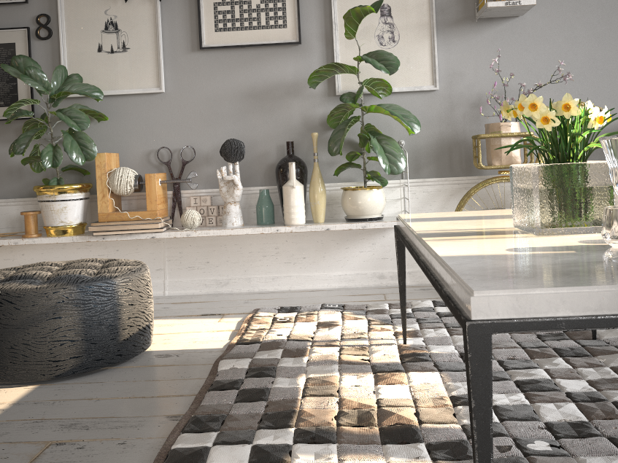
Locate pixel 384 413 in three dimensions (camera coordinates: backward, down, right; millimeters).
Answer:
(-1804, 491, 205)

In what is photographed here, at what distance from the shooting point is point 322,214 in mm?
3449

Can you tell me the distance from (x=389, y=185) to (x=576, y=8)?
1.44 metres

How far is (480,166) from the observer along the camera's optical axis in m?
3.36

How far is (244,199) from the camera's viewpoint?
3.70m

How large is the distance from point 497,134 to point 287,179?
1.14 m

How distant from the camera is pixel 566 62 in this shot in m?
3.52

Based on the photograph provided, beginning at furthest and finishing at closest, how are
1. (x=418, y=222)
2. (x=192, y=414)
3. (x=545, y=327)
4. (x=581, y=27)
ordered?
(x=581, y=27)
(x=418, y=222)
(x=192, y=414)
(x=545, y=327)

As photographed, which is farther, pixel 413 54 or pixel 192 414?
pixel 413 54

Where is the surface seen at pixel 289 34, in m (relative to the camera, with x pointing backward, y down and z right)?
(-3.57, -1.11, -0.11)

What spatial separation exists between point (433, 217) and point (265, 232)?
1386mm

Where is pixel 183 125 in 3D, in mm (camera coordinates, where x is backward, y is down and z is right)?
(-3680, -611, -720)

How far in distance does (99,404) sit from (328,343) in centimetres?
85

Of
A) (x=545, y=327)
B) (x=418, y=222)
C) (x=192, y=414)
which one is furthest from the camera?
(x=418, y=222)

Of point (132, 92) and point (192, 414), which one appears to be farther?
point (132, 92)

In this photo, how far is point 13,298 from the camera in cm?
224

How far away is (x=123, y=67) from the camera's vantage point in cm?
364

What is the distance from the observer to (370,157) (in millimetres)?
3421

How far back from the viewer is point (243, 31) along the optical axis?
3.58 m

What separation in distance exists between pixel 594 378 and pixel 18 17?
11.4ft

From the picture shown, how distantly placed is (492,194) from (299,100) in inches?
48.0

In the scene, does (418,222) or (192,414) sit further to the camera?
(418,222)

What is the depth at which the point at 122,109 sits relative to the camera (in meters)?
3.69
